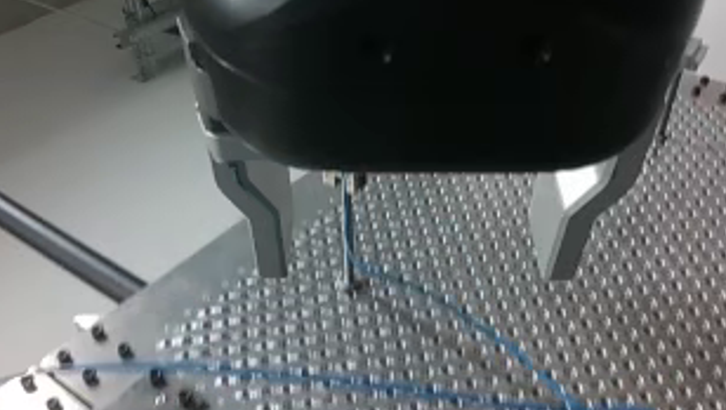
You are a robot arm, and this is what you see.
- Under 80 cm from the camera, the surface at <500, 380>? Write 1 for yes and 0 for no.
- 1
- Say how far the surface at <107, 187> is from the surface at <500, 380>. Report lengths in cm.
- My estimate is 156.7 cm.
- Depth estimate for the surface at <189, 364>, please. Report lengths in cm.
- 51.3 cm.
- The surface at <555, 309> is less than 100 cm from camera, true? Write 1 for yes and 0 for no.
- 1
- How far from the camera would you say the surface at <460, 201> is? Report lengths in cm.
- About 65.9 cm.
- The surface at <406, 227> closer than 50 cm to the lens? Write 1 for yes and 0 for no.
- 0
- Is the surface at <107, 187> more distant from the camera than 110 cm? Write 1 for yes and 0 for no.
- 1
